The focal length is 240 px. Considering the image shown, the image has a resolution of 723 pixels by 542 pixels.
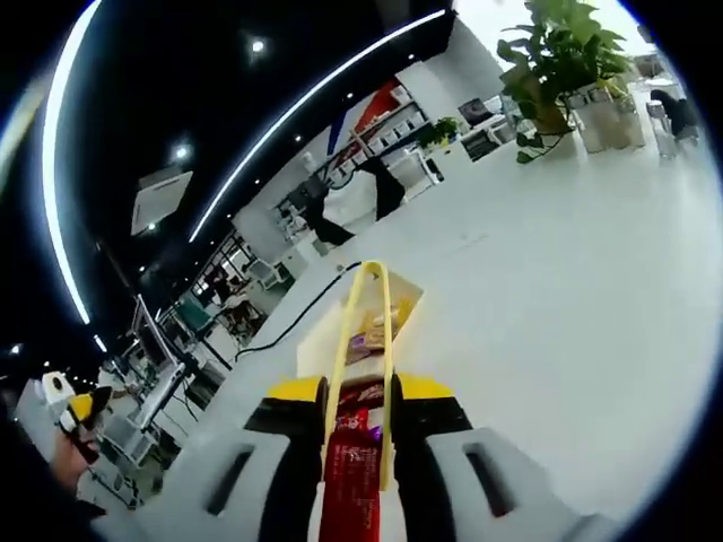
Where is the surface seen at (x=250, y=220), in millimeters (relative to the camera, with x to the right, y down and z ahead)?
(-2686, -1218, 5410)

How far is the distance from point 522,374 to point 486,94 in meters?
4.898

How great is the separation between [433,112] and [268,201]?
4207 mm

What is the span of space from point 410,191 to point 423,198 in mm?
1544

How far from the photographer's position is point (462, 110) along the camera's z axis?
7.218 ft

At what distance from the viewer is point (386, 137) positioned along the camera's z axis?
4106 millimetres

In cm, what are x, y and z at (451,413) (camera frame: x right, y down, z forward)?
(3.2, 5.0, 6.7)

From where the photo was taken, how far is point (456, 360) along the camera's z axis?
0.634 ft

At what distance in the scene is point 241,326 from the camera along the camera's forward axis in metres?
4.119

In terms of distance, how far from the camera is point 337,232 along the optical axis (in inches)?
44.52

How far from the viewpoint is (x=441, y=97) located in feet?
11.226

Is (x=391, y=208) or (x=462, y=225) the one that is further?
(x=391, y=208)

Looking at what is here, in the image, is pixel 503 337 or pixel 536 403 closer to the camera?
pixel 536 403

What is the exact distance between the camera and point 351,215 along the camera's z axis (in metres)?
1.095

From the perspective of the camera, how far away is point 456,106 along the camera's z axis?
3.411 m

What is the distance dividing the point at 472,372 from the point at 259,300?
425.0 cm

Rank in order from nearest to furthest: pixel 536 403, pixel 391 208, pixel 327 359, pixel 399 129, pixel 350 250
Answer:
pixel 536 403
pixel 327 359
pixel 350 250
pixel 391 208
pixel 399 129
